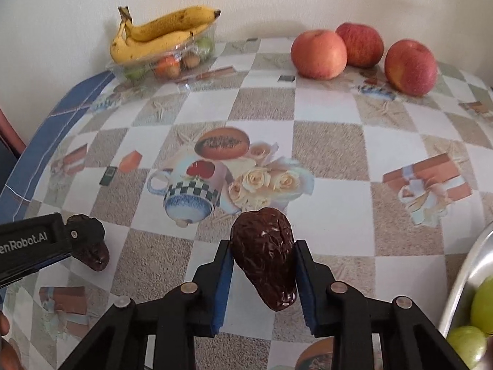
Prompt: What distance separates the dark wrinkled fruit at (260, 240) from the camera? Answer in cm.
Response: ~9.3 centimeters

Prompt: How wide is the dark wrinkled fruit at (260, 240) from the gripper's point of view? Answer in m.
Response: ~0.026 meters

